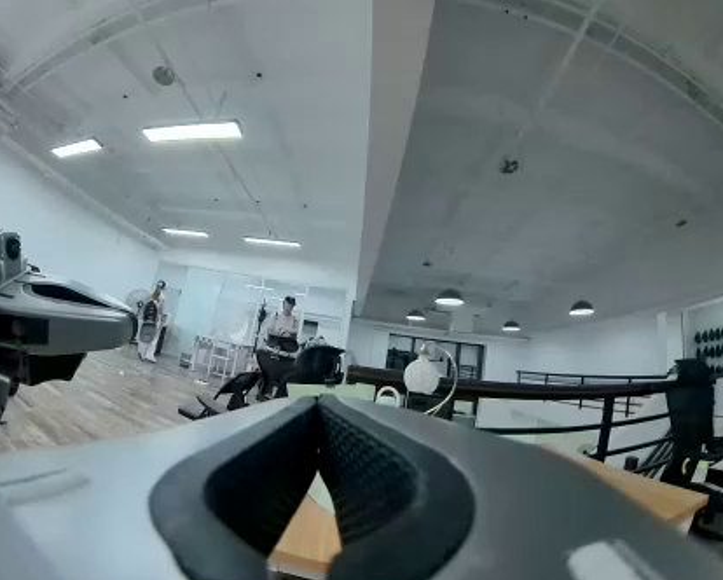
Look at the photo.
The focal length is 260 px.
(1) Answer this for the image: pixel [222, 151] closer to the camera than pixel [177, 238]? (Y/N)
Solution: Y
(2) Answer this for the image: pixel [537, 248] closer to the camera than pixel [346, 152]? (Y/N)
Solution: N
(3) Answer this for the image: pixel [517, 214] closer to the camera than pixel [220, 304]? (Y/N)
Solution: Y
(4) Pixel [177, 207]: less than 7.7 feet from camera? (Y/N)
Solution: N
